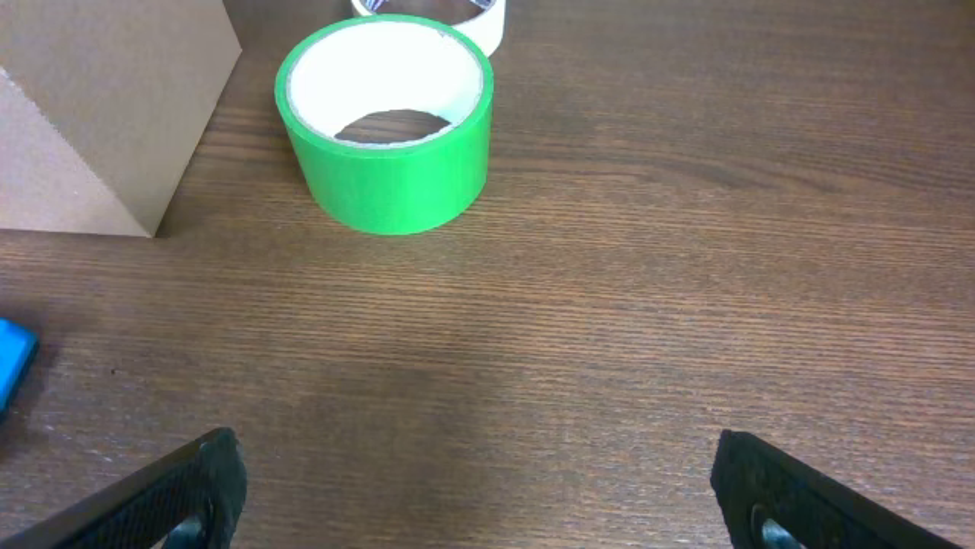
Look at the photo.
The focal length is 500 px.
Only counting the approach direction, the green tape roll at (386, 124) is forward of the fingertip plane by 19.7 cm.
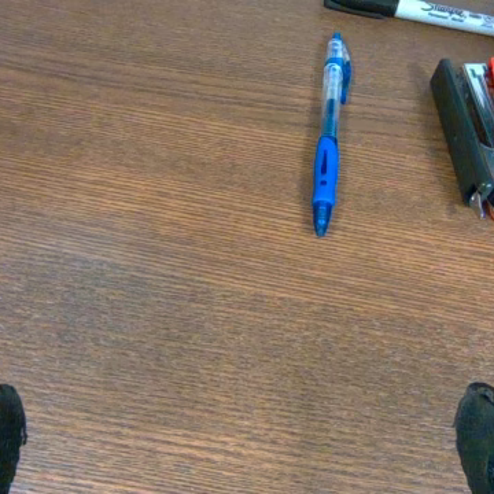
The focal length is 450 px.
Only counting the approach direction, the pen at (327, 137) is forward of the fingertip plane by 16.2 cm.
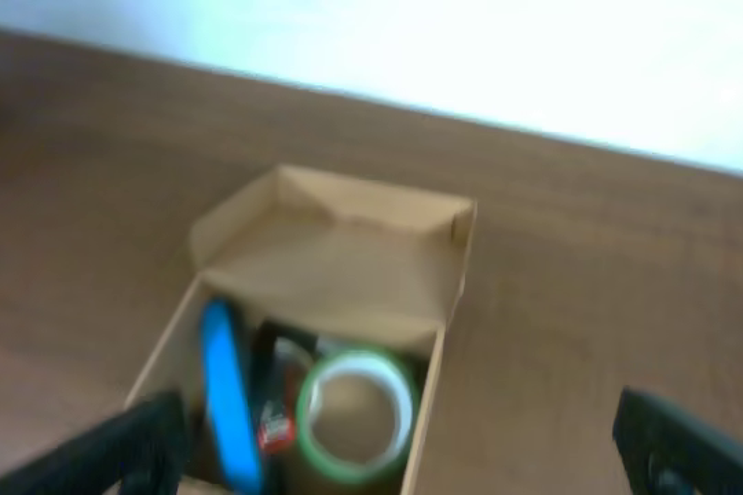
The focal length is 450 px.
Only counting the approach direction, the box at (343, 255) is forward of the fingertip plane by 26.6 cm.
